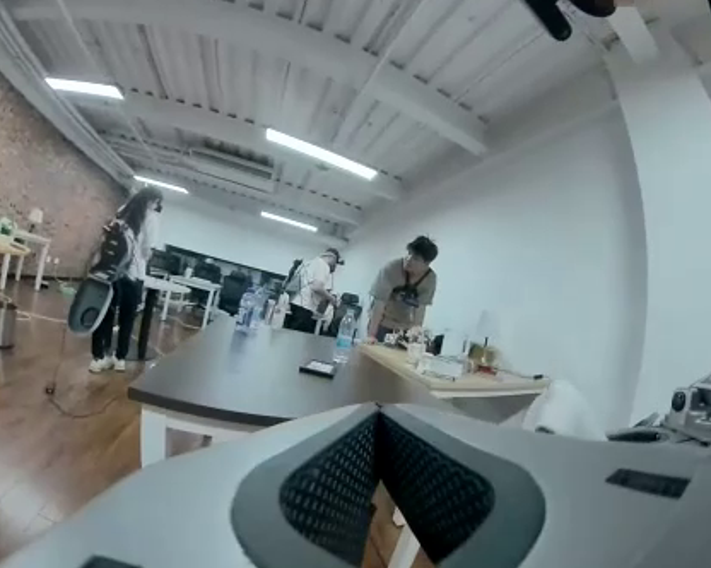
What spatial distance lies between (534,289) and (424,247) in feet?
3.01

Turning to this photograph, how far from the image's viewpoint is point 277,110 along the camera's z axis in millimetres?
2797

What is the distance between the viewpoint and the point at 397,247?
3827 millimetres

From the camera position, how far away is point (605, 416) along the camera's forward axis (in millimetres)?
1015

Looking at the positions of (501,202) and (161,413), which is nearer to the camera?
(161,413)

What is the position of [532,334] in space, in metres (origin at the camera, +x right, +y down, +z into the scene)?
(1.295, 0.385, 1.628)

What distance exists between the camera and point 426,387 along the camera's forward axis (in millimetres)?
1053

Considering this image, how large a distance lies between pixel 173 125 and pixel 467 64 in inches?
140.91

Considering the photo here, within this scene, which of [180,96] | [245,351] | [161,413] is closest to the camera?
[161,413]

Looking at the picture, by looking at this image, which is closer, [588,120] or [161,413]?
[161,413]

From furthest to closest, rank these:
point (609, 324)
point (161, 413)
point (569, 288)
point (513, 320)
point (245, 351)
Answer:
point (513, 320)
point (569, 288)
point (609, 324)
point (245, 351)
point (161, 413)

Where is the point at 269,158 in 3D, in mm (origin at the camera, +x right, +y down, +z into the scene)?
(-1512, -2140, 4089)

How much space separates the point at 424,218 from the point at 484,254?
1241 millimetres

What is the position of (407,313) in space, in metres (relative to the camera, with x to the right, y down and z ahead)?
(0.409, 0.239, 1.994)

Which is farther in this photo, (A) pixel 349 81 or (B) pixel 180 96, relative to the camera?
(B) pixel 180 96

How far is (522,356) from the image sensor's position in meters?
1.67

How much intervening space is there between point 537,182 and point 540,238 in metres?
0.52

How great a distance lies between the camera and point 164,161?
13.107 ft

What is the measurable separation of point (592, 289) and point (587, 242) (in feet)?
1.10

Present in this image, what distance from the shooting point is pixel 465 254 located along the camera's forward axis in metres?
2.45

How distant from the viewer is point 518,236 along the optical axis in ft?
6.18

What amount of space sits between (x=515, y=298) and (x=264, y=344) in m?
1.83

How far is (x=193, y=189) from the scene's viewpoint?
465.1cm
